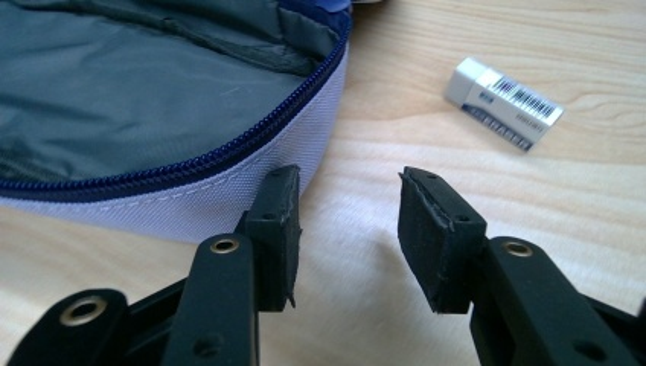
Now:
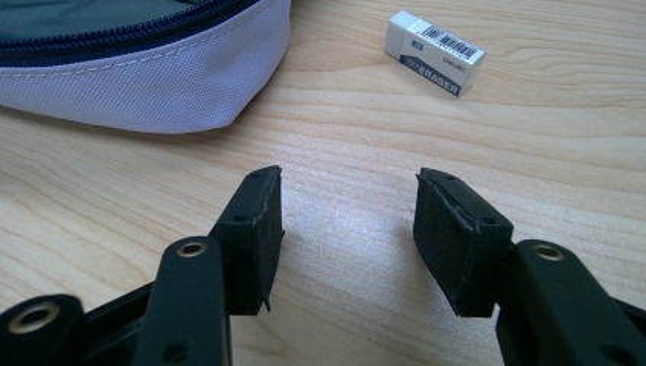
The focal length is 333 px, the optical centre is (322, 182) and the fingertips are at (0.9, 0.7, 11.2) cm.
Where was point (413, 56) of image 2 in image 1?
[479, 107]
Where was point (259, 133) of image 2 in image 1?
[320, 194]
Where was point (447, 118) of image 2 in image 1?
[518, 177]
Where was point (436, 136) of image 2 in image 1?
[508, 199]
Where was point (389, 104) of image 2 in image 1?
[455, 160]
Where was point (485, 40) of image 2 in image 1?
[546, 84]
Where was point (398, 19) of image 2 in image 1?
[465, 68]
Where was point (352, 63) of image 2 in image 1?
[411, 110]
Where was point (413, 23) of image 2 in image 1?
[482, 74]
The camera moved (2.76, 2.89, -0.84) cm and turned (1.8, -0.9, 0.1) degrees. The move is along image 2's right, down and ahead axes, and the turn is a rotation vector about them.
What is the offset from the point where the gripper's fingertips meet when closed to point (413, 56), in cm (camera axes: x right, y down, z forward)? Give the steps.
Match in image 1: (479, 107)
Lens distortion: small
Corrected for the turn = (479, 107) rotated by (-1.8, 0.9, -0.1) degrees = (484, 117)
Disparity in x = 484 - 413 = 71 px
Pixels from centre = 484 - 322 = 162 px
Depth = (focal length * move right - pixels from centre * move ahead) / disparity = (333 * 2.76 - 162 * (-0.84)) / 71 = (919.08 - (-136.08)) / 71 = 1055.16 / 71 = 14.9 cm
Right of the camera = (x - centre x) * depth / focal length = (413 - 322) * 14.9 / 333 = 4.1 cm
Down from the camera = (y - centre y) * depth / focal length = (56 - 182) * 14.9 / 333 = -5.6 cm
From the fingertips = (right, down, depth) - fingertips = (4.1, -5.6, 14.9) - (0.9, 0.7, 11.2) = (3.2, -6.3, 3.7) cm
Would closing now pinch that exact spot? no
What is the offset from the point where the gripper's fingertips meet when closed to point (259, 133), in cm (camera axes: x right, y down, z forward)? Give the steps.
Match in image 1: (320, 194)
Lens distortion: small
Corrected for the turn = (320, 194) rotated by (-1.8, 0.9, -0.1) degrees = (325, 204)
Disparity in y = 204 - 133 = 71 px
Pixels from centre = 204 - 182 = 22 px
Depth = (focal length * move down - pixels from centre * move ahead) / disparity = (333 * 2.89 - 22 * (-0.84)) / 71 = (962.37 - (-18.48)) / 71 = 980.85 / 71 = 13.8 cm
Right of the camera = (x - centre x) * depth / focal length = (259 - 322) * 13.8 / 333 = -2.6 cm
Down from the camera = (y - centre y) * depth / focal length = (133 - 182) * 13.8 / 333 = -2.0 cm
From the fingertips = (right, down, depth) - fingertips = (-2.6, -2.0, 13.8) - (0.9, 0.7, 11.2) = (-3.5, -2.7, 2.6) cm
Would closing now pinch that exact spot? no
